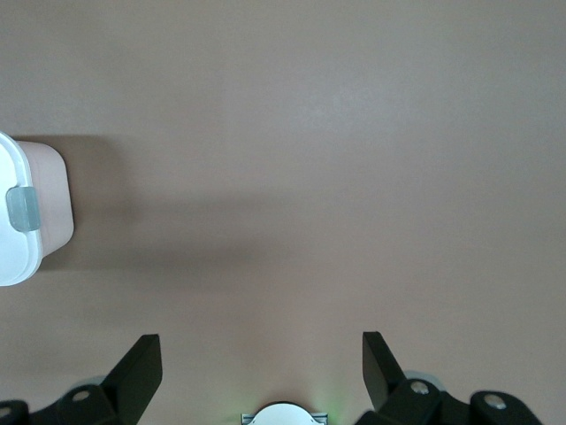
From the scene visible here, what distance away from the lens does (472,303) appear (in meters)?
0.68

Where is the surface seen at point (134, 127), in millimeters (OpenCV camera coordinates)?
(-272, -157, 617)

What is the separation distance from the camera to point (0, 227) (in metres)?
0.50

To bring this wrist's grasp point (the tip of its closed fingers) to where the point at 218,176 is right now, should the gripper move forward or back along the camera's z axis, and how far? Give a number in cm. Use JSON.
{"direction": "forward", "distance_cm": 47.0}

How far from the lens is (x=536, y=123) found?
2.010 feet

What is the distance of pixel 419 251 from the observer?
2.170 feet

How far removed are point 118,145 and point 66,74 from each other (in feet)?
0.48

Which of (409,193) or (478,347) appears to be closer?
(409,193)

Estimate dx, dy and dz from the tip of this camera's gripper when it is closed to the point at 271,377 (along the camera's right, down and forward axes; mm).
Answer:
(-19, 284, 554)

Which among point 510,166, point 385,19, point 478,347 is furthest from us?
point 478,347

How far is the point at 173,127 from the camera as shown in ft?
2.02

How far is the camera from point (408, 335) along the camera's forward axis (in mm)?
697

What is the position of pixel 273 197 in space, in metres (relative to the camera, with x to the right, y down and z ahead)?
(-0.021, -0.032, 0.641)

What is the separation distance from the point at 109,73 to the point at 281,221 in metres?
0.41

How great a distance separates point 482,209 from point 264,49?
1.629ft

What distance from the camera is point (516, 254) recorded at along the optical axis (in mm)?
661

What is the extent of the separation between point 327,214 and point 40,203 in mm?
476

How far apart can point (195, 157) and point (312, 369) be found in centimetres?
49.2

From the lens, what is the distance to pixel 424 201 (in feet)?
2.11

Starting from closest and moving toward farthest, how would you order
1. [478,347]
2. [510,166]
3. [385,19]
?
1. [385,19]
2. [510,166]
3. [478,347]

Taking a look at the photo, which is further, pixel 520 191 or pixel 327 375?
pixel 327 375

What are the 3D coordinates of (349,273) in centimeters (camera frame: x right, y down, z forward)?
(12.6, 11.6, 67.1)

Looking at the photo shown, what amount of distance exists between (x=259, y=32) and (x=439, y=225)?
18.92 inches

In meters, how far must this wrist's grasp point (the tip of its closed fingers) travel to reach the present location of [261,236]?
0.49

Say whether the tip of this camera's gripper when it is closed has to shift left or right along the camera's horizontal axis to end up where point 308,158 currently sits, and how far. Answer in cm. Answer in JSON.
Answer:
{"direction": "right", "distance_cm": 5.3}

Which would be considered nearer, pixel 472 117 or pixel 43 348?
pixel 472 117

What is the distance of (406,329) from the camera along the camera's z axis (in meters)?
0.69
